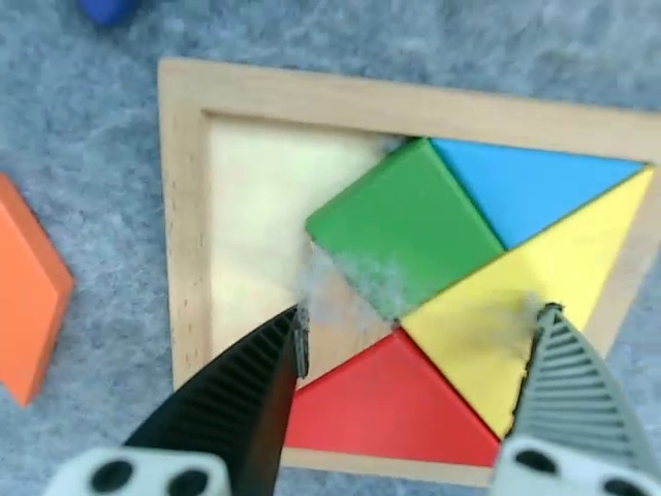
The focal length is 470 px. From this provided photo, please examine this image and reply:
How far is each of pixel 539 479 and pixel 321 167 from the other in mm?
77

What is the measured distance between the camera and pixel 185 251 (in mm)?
117

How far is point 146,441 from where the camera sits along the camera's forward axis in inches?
3.18

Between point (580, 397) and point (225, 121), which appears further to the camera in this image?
point (225, 121)

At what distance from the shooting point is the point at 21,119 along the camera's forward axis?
11.2 cm

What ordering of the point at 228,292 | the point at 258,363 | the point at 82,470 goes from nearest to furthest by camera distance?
the point at 82,470 → the point at 258,363 → the point at 228,292

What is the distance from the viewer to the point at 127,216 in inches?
4.82

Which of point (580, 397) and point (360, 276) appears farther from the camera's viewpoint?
point (360, 276)

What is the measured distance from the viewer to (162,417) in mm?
87

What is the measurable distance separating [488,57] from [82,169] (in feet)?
0.329

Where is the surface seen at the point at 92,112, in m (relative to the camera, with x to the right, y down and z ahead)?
(-0.057, -0.032, 0.111)

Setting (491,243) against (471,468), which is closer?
(491,243)

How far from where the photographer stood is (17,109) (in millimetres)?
111

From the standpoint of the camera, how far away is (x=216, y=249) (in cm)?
12.3

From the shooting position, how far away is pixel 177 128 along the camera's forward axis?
0.105 meters

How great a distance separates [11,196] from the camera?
0.118 metres

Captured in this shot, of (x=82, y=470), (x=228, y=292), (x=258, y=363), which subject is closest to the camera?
(x=82, y=470)

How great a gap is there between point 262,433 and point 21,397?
0.310 feet

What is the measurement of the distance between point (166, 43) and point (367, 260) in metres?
0.067

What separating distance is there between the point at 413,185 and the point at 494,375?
6.0cm

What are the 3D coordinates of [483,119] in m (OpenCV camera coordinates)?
(0.033, -0.027, 0.100)

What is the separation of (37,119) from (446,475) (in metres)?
0.153

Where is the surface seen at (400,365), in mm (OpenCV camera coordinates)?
(19, 32, 128)
